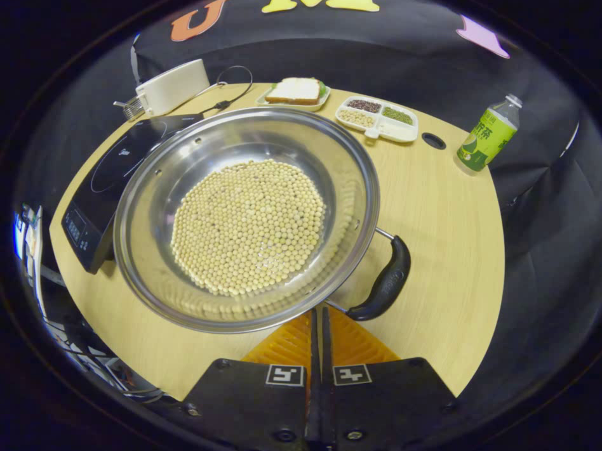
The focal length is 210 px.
### From the camera, how far is the wooden table at pixel column 448, row 239 in cm?
It's roughly 21.5 centimetres from the lens.

### the wide steel pot at pixel column 162, row 188 or point column 300, row 355 nearer to camera
Point column 300, row 355 is nearer.

### Is it the case that point column 448, row 301 is closer to the camera than point column 231, row 160?
Yes

